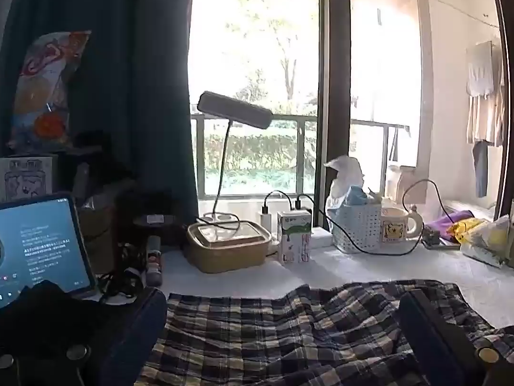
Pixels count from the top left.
Question: To tow the glossy ceramic mug toward the nearer side edge of the picture, do you pull it left?
Answer: no

Question: Scanning this image right to left, as in Arabic, would you reach the glossy ceramic mug after or before the centre?
Answer: before

